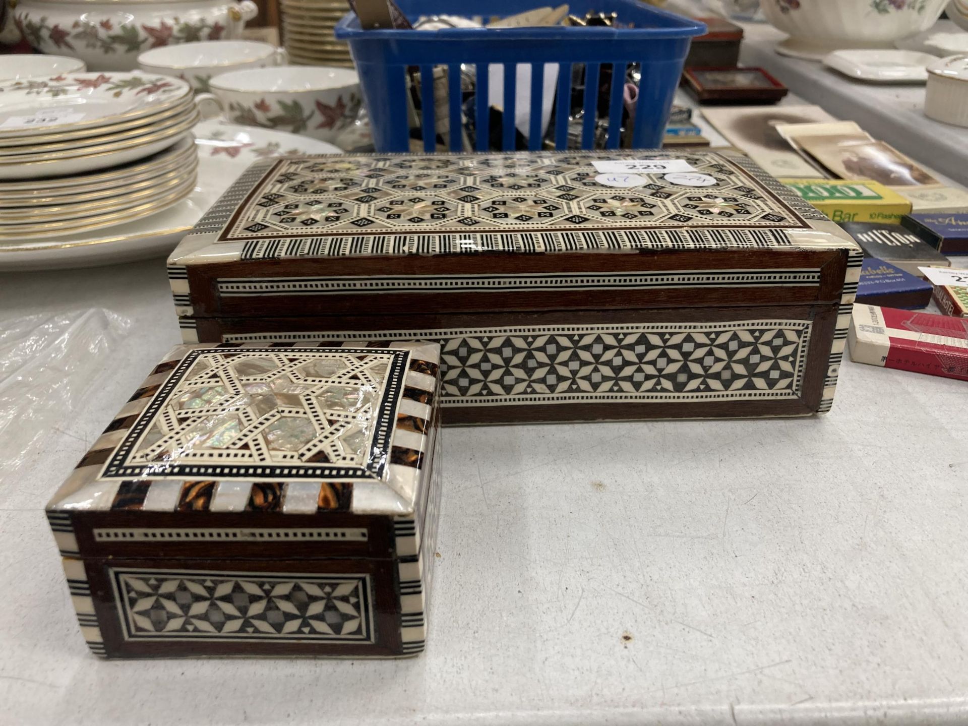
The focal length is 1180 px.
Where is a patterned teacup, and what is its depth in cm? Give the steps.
Location: (291, 99)
Edges: (204, 99), (359, 103)
Size in pixels = sqrt((359 - 204)^2 + (103 - 99)^2) = 155 px
Actual size: about 9.6 cm
Depth = focal length * actual size / size in pixels = 1180 * 9.6 / 155 = 73.1 cm
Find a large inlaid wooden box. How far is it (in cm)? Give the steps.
Location: (537, 276)
Edges: (179, 247), (847, 305)
Size in pixels = sqrt((847 - 179)^2 + (305 - 247)^2) = 671 px
Actual size: about 26.7 cm
Depth = focal length * actual size / size in pixels = 1180 * 26.7 / 671 = 47.0 cm
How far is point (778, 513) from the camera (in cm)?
44.6
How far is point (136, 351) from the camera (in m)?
0.55
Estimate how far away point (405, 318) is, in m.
0.46
